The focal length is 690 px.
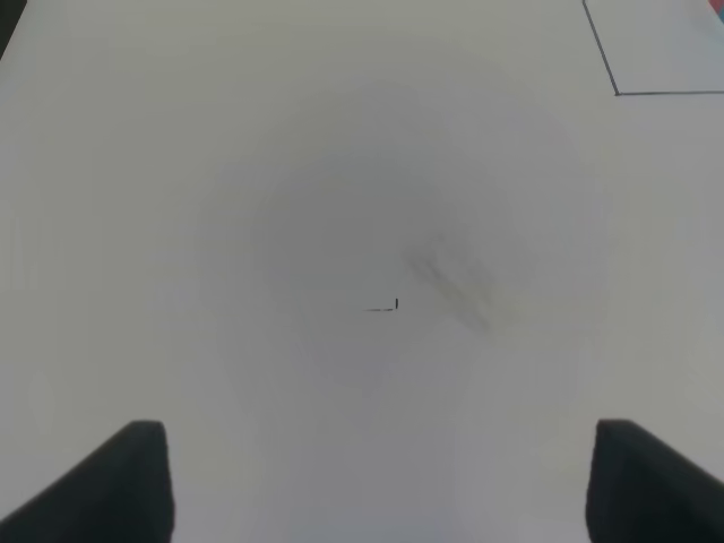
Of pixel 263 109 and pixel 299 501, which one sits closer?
pixel 299 501

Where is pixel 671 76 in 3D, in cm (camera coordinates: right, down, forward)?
(22.1, -13.6, 49.3)

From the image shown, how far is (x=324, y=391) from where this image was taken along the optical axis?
361mm

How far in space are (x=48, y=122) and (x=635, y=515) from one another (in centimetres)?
47.2

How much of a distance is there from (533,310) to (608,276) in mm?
51

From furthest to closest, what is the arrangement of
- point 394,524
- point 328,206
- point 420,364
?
point 328,206, point 420,364, point 394,524

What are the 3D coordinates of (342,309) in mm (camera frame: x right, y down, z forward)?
(-10, 24, 389)

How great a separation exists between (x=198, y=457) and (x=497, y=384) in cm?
15.6

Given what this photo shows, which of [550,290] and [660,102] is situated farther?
[660,102]

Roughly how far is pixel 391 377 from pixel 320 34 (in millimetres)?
291

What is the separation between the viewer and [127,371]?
1.214 feet

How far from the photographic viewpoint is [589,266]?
1.320ft

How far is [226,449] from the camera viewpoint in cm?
34.4

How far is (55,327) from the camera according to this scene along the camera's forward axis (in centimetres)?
38.6

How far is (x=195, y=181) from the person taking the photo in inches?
17.54

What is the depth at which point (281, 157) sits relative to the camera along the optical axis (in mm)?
456

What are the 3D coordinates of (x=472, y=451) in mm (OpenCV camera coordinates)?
(55, 91, 341)

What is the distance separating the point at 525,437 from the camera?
345mm

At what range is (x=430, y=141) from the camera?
46.3 centimetres

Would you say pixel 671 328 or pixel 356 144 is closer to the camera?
pixel 671 328

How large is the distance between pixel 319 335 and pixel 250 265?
64 mm

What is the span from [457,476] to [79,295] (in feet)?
0.766

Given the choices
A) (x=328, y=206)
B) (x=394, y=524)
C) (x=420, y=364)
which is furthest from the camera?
(x=328, y=206)
